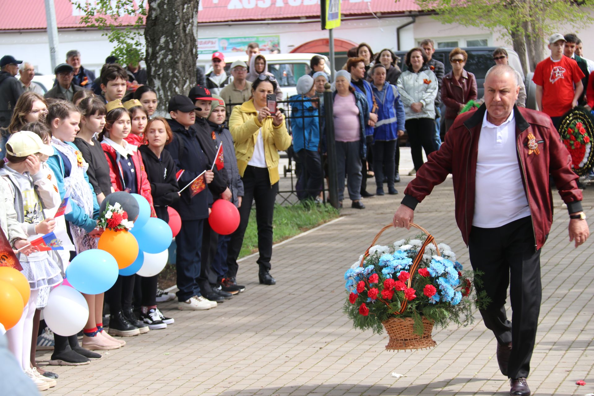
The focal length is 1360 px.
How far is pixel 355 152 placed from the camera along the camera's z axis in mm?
21211

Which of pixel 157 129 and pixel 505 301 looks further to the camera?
pixel 157 129

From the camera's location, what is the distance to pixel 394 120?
22.7 m

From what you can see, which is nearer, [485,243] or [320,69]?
[485,243]

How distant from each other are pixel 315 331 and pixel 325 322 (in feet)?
1.38

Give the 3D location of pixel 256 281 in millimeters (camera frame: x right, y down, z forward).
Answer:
(-442, 909, 14872)

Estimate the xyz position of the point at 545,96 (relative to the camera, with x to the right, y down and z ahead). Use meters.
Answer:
(4.04, -1.64, 22.06)

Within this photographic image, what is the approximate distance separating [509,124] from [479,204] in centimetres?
53

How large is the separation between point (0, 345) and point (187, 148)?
9925 millimetres

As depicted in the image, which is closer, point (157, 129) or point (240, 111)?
point (157, 129)

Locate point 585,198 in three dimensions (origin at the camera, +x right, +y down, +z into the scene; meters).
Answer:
(4.48, 0.01, 21.14)

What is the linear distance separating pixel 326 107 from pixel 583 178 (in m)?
4.66

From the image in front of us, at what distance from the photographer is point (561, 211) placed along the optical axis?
64.7 feet

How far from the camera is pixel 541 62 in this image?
22070 mm

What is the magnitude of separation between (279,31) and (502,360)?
46.7m

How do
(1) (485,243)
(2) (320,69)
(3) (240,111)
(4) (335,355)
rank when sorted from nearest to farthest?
(1) (485,243), (4) (335,355), (3) (240,111), (2) (320,69)

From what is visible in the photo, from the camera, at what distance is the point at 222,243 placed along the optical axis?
1408 centimetres

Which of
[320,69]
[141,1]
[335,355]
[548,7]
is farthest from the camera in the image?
[548,7]

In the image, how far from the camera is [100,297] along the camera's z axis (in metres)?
10.9

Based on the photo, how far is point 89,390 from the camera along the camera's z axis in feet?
30.1

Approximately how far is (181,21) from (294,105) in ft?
17.2

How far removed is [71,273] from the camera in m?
9.64

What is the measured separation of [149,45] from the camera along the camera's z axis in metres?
16.3
